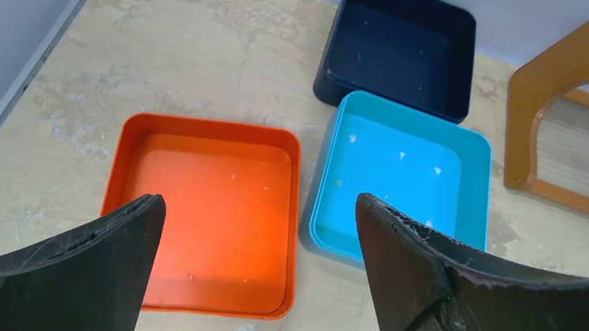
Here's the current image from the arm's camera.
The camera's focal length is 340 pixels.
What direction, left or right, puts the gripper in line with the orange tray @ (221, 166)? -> left
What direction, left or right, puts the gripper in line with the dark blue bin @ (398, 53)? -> right
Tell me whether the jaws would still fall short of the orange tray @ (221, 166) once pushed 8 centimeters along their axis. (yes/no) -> yes
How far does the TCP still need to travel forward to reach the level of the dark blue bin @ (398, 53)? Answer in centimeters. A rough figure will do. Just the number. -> 35
